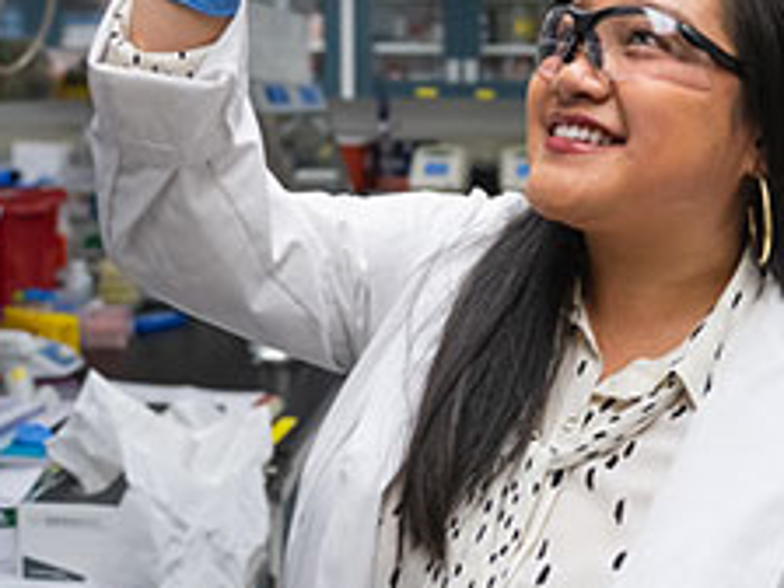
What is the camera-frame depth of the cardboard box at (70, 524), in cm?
133.1
